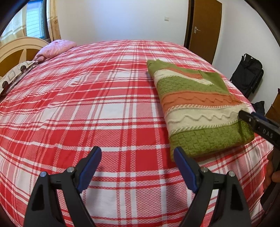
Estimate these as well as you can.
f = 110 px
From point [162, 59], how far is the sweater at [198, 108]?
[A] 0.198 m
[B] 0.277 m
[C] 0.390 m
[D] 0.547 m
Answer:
C
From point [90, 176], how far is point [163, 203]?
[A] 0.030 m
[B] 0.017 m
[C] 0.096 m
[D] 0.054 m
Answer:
C
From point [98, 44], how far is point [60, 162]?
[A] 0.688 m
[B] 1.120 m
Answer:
B
